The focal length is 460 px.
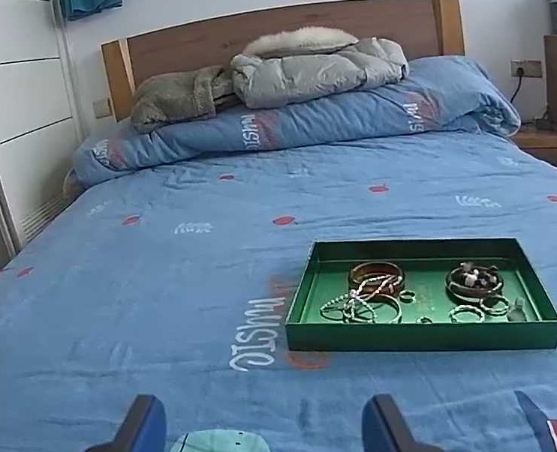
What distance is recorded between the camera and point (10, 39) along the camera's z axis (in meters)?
1.48

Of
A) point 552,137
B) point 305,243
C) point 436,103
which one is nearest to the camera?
point 305,243

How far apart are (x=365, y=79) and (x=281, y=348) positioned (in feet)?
3.96

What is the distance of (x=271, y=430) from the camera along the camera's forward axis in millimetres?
384

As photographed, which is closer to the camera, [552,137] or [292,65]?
[292,65]

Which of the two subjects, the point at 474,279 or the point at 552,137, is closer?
the point at 474,279

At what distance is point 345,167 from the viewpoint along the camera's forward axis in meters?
1.20

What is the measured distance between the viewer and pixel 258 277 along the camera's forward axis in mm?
665

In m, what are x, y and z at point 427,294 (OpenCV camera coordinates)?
(0.187, 0.083, 0.553)

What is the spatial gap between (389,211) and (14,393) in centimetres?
69.6

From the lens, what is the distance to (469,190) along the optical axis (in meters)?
0.93

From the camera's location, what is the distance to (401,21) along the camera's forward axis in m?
1.80

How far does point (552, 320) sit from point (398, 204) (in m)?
0.50

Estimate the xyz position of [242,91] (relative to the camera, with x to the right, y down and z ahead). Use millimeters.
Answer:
(-114, -446, 1469)

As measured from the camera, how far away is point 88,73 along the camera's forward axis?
6.456 feet

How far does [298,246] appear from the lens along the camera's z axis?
752mm

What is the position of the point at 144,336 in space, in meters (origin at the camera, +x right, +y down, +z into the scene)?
(-0.171, 0.138, 0.557)

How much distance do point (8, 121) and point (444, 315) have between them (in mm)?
1612

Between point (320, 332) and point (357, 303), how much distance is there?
0.10 m

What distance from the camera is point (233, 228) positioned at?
0.87 meters

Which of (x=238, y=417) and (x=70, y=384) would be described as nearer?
(x=238, y=417)

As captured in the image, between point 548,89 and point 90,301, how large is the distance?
2.17 meters

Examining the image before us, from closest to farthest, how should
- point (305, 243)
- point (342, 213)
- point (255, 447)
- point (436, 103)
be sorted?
point (255, 447), point (305, 243), point (342, 213), point (436, 103)
